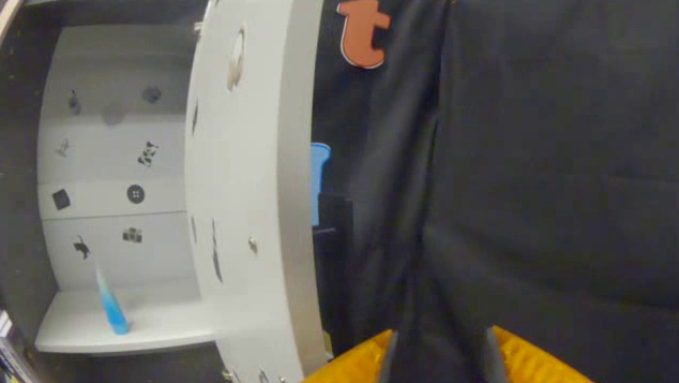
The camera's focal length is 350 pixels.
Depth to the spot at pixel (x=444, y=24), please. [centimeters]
108.4 centimeters
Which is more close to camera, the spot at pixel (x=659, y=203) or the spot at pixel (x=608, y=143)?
the spot at pixel (x=659, y=203)
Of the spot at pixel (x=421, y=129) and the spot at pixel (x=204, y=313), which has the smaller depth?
the spot at pixel (x=204, y=313)
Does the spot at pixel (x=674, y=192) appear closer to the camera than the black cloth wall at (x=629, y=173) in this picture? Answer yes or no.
yes
